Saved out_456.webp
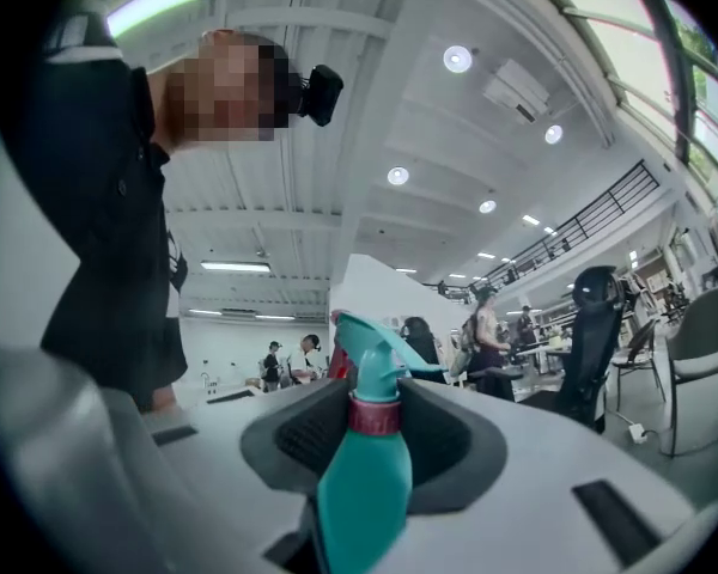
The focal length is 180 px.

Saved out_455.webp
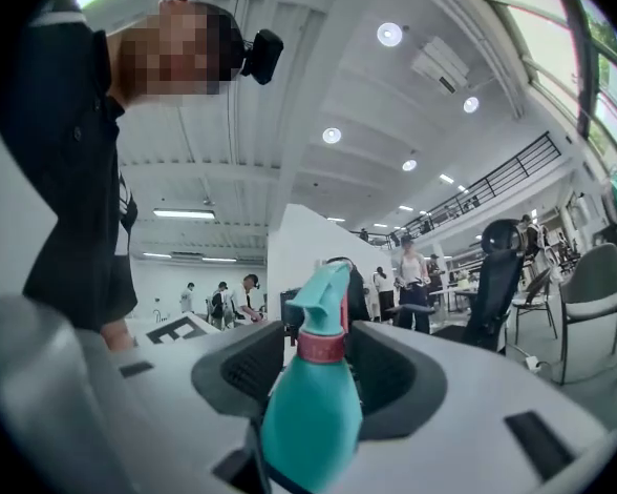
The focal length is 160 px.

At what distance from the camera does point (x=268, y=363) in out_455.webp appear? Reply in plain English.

The depth at point (x=268, y=363) in out_455.webp is 0.07 m.

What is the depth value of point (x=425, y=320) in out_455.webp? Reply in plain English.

Measured from the camera, point (x=425, y=320) in out_455.webp is 0.79 m away.

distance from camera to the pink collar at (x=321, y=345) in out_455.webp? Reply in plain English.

The distance between the lens and the pink collar at (x=321, y=345) in out_455.webp is 0.08 m.

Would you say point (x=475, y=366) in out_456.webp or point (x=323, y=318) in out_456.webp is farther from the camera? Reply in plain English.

Seen from the camera, of point (x=475, y=366) in out_456.webp and point (x=323, y=318) in out_456.webp the further one is point (x=323, y=318) in out_456.webp.

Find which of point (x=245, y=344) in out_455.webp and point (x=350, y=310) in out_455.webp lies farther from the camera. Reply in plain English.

Of the pair point (x=245, y=344) in out_455.webp and point (x=350, y=310) in out_455.webp, the one farther out is point (x=350, y=310) in out_455.webp.

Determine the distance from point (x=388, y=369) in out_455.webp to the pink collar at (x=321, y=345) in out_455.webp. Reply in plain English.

A straight line from point (x=388, y=369) in out_455.webp to the pink collar at (x=321, y=345) in out_455.webp would be 0.04 m long.

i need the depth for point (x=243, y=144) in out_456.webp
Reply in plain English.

Point (x=243, y=144) in out_456.webp sits 1.29 m from the camera.

